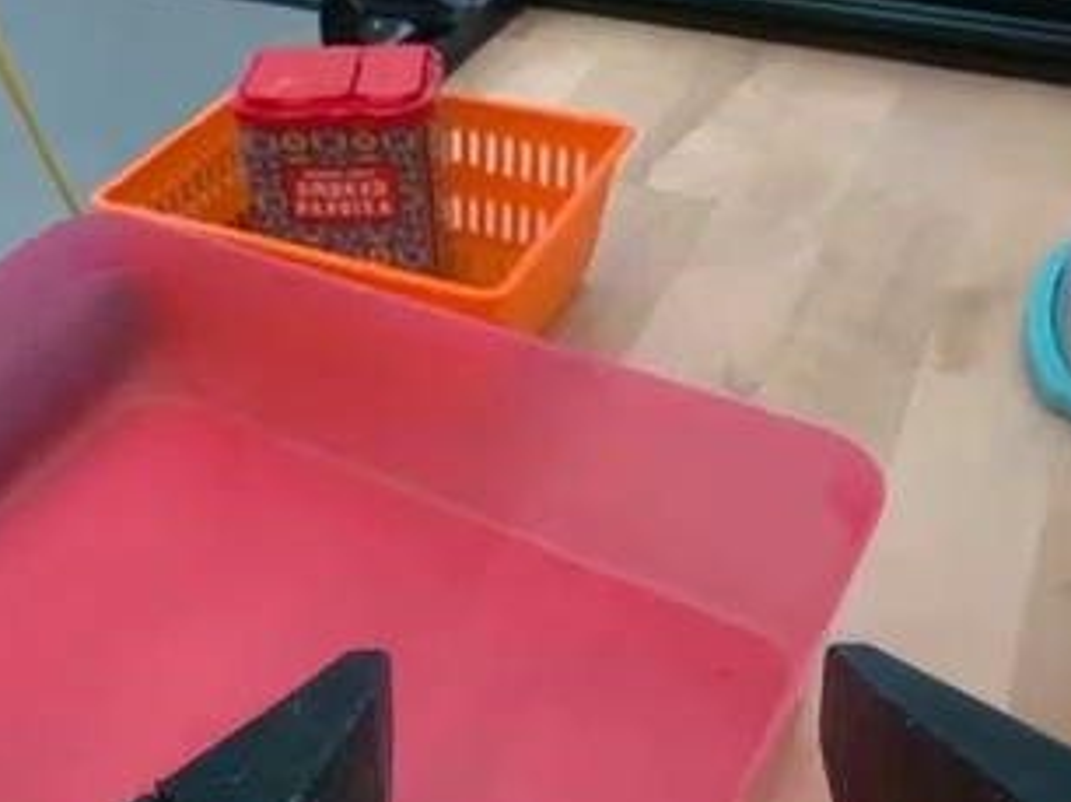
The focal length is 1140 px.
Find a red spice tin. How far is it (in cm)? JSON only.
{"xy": [334, 103], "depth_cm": 35.7}
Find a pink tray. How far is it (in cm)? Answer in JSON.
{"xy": [180, 471], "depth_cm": 35.5}
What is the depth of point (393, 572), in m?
0.323
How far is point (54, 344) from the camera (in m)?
0.352
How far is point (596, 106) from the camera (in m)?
0.517
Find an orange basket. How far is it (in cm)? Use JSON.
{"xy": [530, 159], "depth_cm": 40.5}
